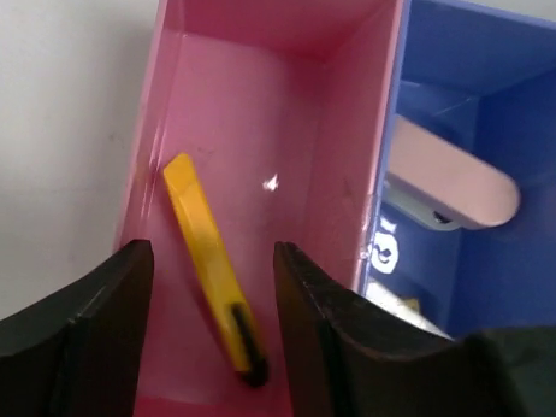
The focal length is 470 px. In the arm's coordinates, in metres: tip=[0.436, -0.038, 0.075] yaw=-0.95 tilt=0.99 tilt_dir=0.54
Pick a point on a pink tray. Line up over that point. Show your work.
Pink tray: pixel (270, 60)
Going straight down, the gripper lands at: (204, 250)
Error right in the image ≈ 0.031 m
Error up in the image ≈ 0.083 m
Image right, in the arm's axes = (cos(yaw), sin(yaw)) = (cos(-0.95), sin(-0.95)) = (0.582, -0.813)
Image up, in the arm's axes = (-sin(yaw), cos(yaw)) = (0.813, 0.582)
Move = error right × image right + error up × image up = 0.031 × (0.582, -0.813) + 0.083 × (0.813, 0.582) = (0.086, 0.023) m
New position = tip + move = (0.436, -0.038) + (0.086, 0.023) = (0.522, -0.015) m
Distance to move = √(0.086² + 0.023²) = 0.089 m
Lined up already (within 0.02 m)? 0.089 ≥ 0.02, so no
